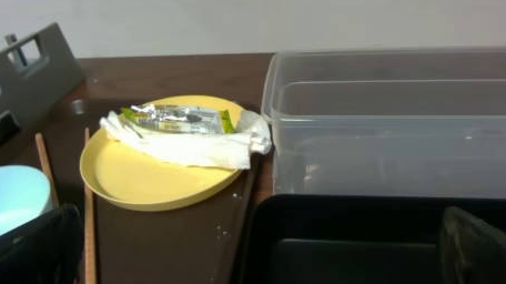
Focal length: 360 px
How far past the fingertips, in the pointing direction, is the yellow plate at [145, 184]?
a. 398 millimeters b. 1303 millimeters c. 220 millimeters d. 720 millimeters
c. 220 millimeters
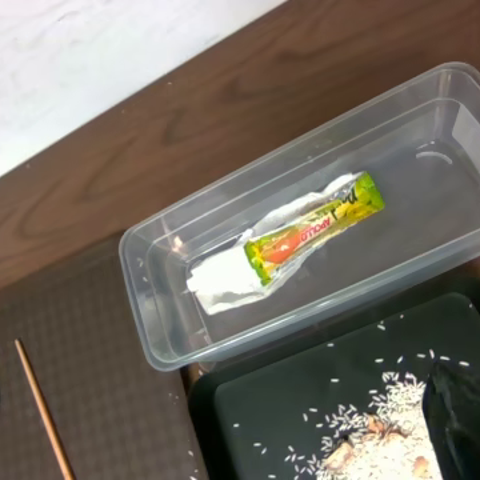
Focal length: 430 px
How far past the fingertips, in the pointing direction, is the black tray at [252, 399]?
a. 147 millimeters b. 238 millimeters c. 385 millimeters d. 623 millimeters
b. 238 millimeters
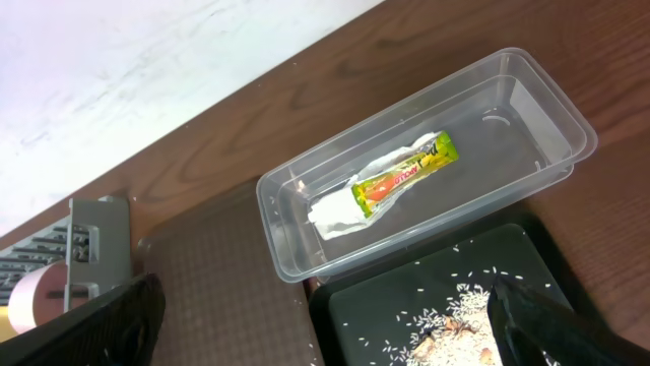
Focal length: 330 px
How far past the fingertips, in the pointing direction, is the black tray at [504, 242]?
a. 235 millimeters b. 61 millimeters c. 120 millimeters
a. 235 millimeters
